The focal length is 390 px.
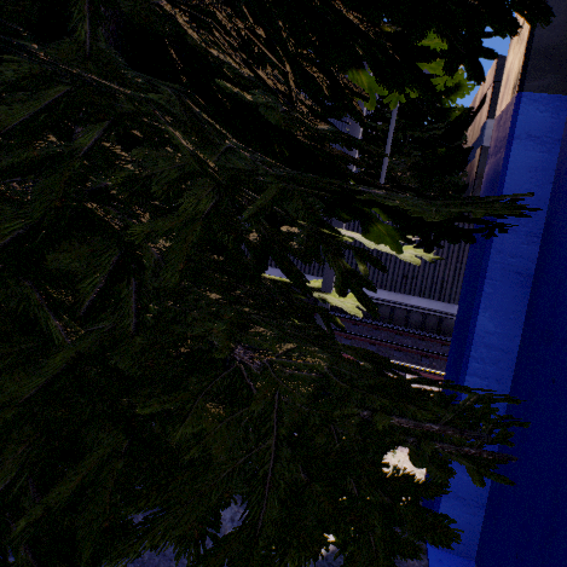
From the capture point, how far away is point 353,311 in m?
5.66

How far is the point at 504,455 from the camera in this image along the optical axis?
5.36 ft

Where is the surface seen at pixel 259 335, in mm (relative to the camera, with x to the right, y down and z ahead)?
(-123, 269, 2124)

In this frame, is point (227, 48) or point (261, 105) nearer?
point (261, 105)

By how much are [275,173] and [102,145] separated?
1119mm

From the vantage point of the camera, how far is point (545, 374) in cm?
328

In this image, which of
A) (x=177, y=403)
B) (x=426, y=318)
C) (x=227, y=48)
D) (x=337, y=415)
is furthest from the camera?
(x=426, y=318)

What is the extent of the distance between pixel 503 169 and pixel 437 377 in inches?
261

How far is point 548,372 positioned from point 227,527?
358 cm

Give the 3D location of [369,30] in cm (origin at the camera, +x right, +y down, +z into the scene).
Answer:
(55, -160, 228)

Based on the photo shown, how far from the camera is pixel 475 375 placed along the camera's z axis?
13.6 feet

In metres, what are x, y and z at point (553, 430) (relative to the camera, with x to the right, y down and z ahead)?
(2.12, 1.14, 3.02)

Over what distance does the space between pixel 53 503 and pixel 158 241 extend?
1.95 metres

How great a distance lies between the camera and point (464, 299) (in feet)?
15.2

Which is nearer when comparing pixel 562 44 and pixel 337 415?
pixel 337 415

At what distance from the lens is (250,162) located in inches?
112

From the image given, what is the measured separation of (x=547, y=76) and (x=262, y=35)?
2.94 metres

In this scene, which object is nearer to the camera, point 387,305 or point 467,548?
point 467,548

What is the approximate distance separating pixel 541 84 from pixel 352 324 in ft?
35.4

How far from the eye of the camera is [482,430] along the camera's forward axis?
1.81m

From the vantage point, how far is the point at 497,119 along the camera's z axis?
14.7ft

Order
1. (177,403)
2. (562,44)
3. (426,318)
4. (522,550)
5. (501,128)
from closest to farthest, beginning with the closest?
(177,403) < (522,550) < (562,44) < (501,128) < (426,318)

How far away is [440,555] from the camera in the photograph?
14.4 ft
